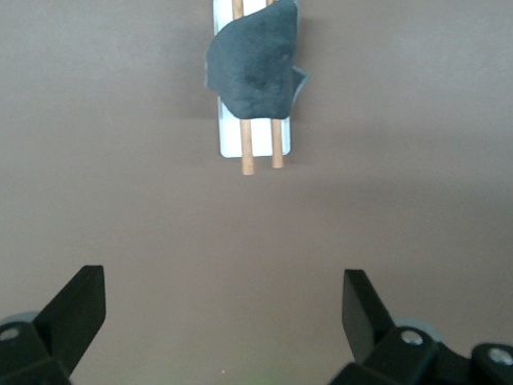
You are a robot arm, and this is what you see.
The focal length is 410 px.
Q: what in-plane offset gets the end effector aligned with the towel at [253, 71] in the wrist cam view
A: Right: 1.3 cm / up: 11.3 cm.
Q: gripper pushed 43 cm where it points... still short of the towel at [253, 71]? Return a boolean.
A: False
